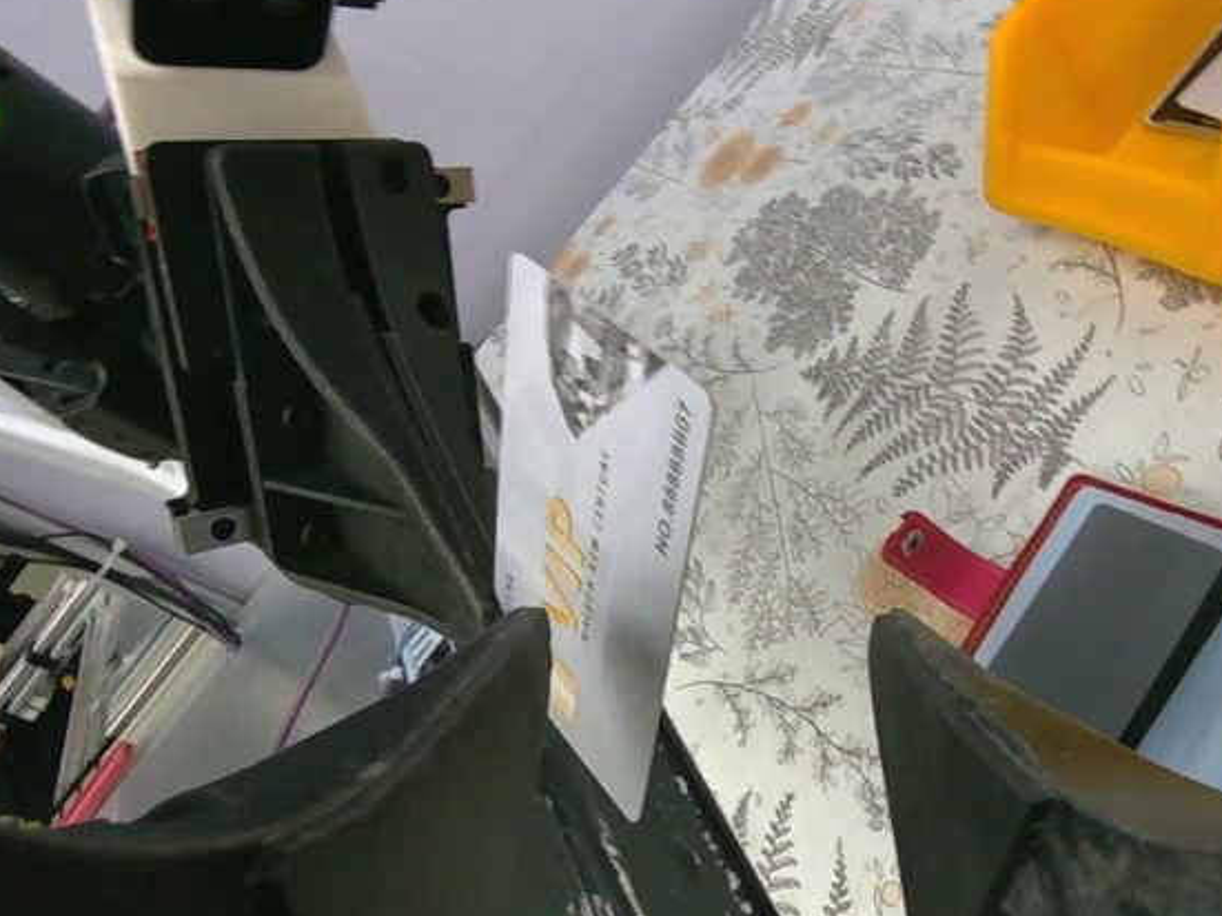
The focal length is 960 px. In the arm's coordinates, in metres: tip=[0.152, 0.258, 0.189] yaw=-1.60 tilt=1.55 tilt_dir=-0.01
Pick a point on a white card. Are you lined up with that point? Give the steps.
White card: pixel (604, 411)
Going straight down, the gripper lands at: (709, 628)
Error right in the picture: about 0.001 m
Error up in the picture: about 0.027 m
Picture right, in the arm's axes = (cos(yaw), sin(yaw)) = (cos(-1.60), sin(-1.60)) = (-0.029, -1.000)
Picture up, in the arm's axes = (-sin(yaw), cos(yaw)) = (1.000, -0.029)
Move = error right * picture right + error up * picture up = 0.001 * (-0.029, -1.000) + 0.027 * (1.000, -0.029) = (0.027, -0.002) m
Target = tip + move = (0.152, 0.258) + (0.027, -0.002) = (0.179, 0.256) m
Length of the move = sqrt(0.027^2 + (-0.002)^2) = 0.027 m
Lined up (within 0.02 m)? 0.027 >= 0.02, so no
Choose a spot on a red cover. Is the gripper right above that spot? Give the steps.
Red cover: pixel (923, 553)
Going straight down, the gripper lands at: (709, 628)
Error right in the picture: about -0.037 m, after correcting for the viewing angle (in raw pixels, the point is right of the landing spot)
Error up in the picture: about 0.117 m
Picture right, in the arm's axes = (cos(yaw), sin(yaw)) = (cos(-1.60), sin(-1.60)) = (-0.029, -1.000)
Picture up, in the arm's axes = (-sin(yaw), cos(yaw)) = (1.000, -0.029)
Move = error right * picture right + error up * picture up = -0.037 * (-0.029, -1.000) + 0.117 * (1.000, -0.029) = (0.118, 0.034) m
Target = tip + move = (0.152, 0.258) + (0.118, 0.034) = (0.270, 0.292) m
Length of the move = sqrt(0.118^2 + 0.034^2) = 0.123 m
Lined up (within 0.02 m)? 0.123 >= 0.02, so no
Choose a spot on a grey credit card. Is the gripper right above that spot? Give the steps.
Grey credit card: pixel (1118, 619)
Going straight down, the gripper lands at: (709, 628)
Error right in the picture: about 0.016 m
Error up in the picture: about 0.075 m
Picture right, in the arm's axes = (cos(yaw), sin(yaw)) = (cos(-1.60), sin(-1.60)) = (-0.029, -1.000)
Picture up, in the arm's axes = (-sin(yaw), cos(yaw)) = (1.000, -0.029)
Move = error right * picture right + error up * picture up = 0.016 * (-0.029, -1.000) + 0.075 * (1.000, -0.029) = (0.075, -0.018) m
Target = tip + move = (0.152, 0.258) + (0.075, -0.018) = (0.227, 0.240) m
Length of the move = sqrt(0.075^2 + (-0.018)^2) = 0.077 m
Lined up (within 0.02 m)? 0.077 >= 0.02, so no
